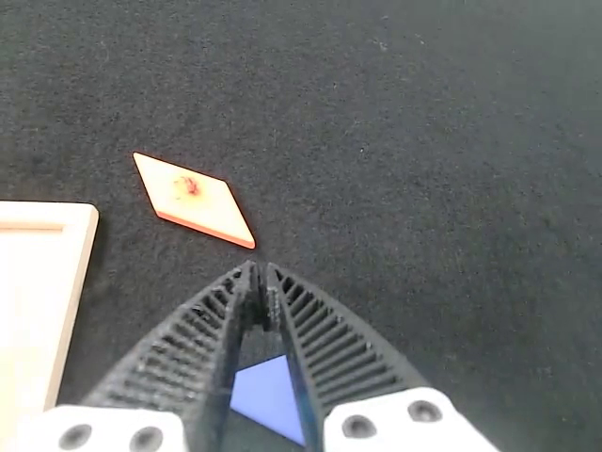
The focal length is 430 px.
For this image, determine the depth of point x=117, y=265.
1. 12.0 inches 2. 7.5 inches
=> 2.
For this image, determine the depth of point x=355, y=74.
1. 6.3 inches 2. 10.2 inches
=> 2.
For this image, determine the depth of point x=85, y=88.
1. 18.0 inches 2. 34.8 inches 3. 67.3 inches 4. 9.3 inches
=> 4.
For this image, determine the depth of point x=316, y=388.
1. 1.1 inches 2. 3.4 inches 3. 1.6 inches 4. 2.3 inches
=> 2.
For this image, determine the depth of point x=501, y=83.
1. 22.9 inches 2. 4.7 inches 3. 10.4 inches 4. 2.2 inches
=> 3.
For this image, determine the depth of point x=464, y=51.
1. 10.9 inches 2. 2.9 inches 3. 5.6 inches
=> 1.
